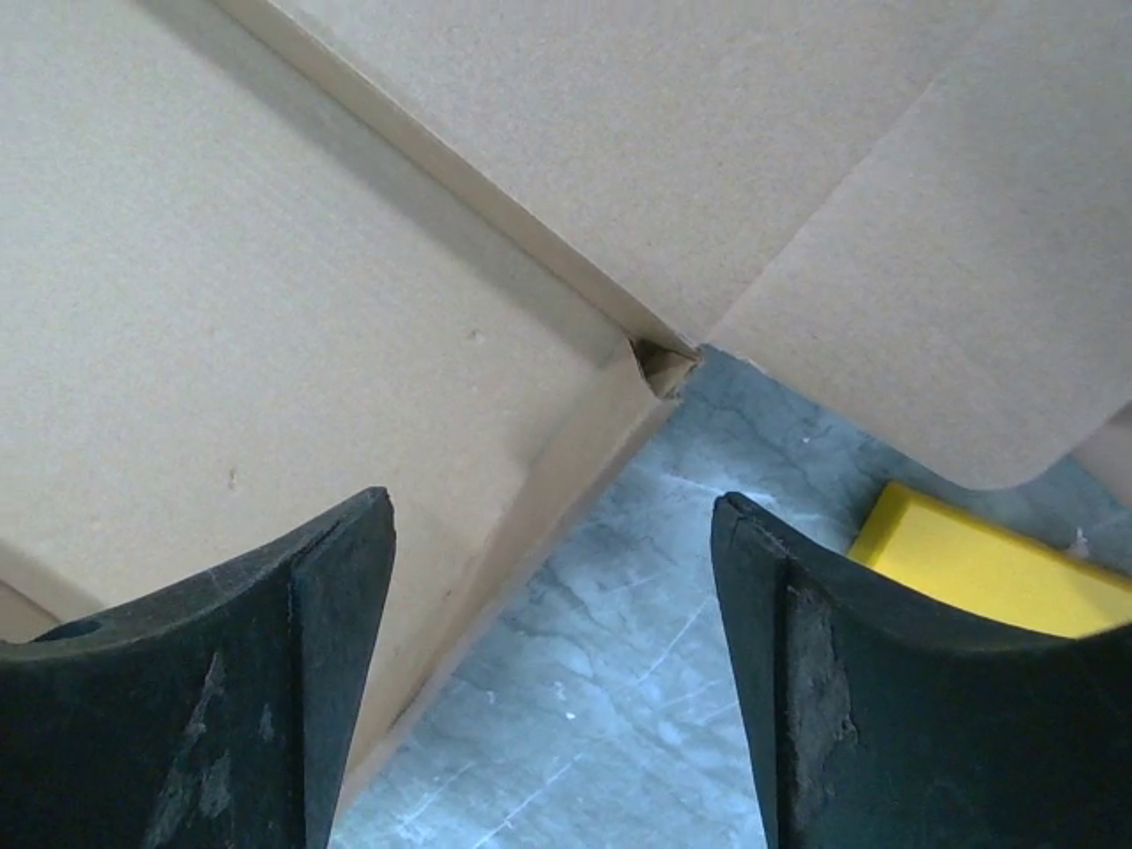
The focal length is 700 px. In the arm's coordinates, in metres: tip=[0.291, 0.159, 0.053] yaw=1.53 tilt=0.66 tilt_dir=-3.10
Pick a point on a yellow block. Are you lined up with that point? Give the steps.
Yellow block: at (964, 561)
Where the gripper would land if lowered vertically: (575, 455)
Gap right in the image ≈ 0.102 m
Gap up in the image ≈ -0.027 m
Image right, in the arm's axes = (cos(yaw), sin(yaw)) = (cos(1.53), sin(1.53)) = (0.041, 0.999)
Image up, in the arm's axes = (-sin(yaw), cos(yaw)) = (-0.999, 0.041)
Move = gap right · image right + gap up · image up = 0.102 · (0.041, 0.999) + (-0.027) · (-0.999, 0.041) = (0.031, 0.101) m
Goal = tip + move = (0.291, 0.159) + (0.031, 0.101) = (0.322, 0.260) m
Distance to move = √(0.031² + 0.101²) = 0.106 m
Lined up (within 0.02 m)? 0.106 ≥ 0.02, so no
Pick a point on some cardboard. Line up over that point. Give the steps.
Cardboard: at (867, 195)
Where the gripper would land if lowered vertically: (575, 455)
Gap right in the image ≈ 0.053 m
Gap up in the image ≈ 0.060 m
Image right, in the arm's axes = (cos(yaw), sin(yaw)) = (cos(1.53), sin(1.53)) = (0.041, 0.999)
Image up, in the arm's axes = (-sin(yaw), cos(yaw)) = (-0.999, 0.041)
Move = gap right · image right + gap up · image up = 0.053 · (0.041, 0.999) + 0.060 · (-0.999, 0.041) = (-0.058, 0.055) m
Goal = tip + move = (0.291, 0.159) + (-0.058, 0.055) = (0.233, 0.214) m
Distance to move = √((-0.058)² + 0.055²) = 0.080 m
Lined up to begin with (within 0.02 m)? 0.080 ≥ 0.02, so no
